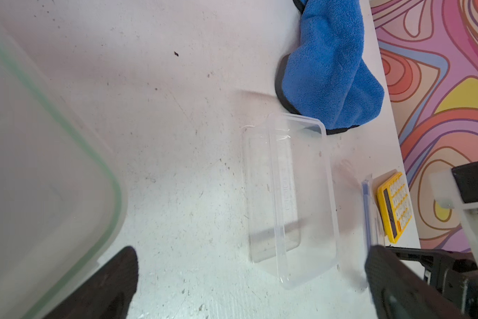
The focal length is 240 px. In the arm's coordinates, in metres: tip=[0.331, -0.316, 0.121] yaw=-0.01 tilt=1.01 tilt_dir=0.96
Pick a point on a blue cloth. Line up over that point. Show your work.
Blue cloth: at (329, 89)
Spot straight below the gripper: (154, 238)
Gap right in the picture ≈ 0.197 m
Gap up in the picture ≈ 0.159 m
Picture right, in the arm's axes = (cos(yaw), sin(yaw)) = (cos(-0.01), sin(-0.01)) = (1.000, -0.010)
Picture up, in the arm's axes = (-sin(yaw), cos(yaw)) = (0.010, 1.000)
Move = gap right × picture right + gap up × picture up = 0.197 × (1.000, -0.010) + 0.159 × (0.010, 1.000) = (0.199, 0.157) m
New position = tip + move = (0.331, -0.316) + (0.199, 0.157) = (0.530, -0.159) m
Distance to move = √(0.199² + 0.157²) = 0.253 m
Lined up before the move (within 0.02 m)? 0.253 ≥ 0.02, so no
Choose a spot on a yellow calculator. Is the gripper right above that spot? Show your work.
Yellow calculator: at (394, 204)
Spot straight below the gripper: (154, 238)
Gap right in the picture ≈ 0.403 m
Gap up in the picture ≈ 0.022 m
Picture right, in the arm's axes = (cos(yaw), sin(yaw)) = (cos(-0.01), sin(-0.01)) = (1.000, -0.010)
Picture up, in the arm's axes = (-sin(yaw), cos(yaw)) = (0.010, 1.000)
Move = gap right × picture right + gap up × picture up = 0.403 × (1.000, -0.010) + 0.022 × (0.010, 1.000) = (0.403, 0.018) m
New position = tip + move = (0.331, -0.316) + (0.403, 0.018) = (0.734, -0.298) m
Distance to move = √(0.403² + 0.018²) = 0.403 m
Lined up (within 0.02 m)? 0.403 ≥ 0.02, so no
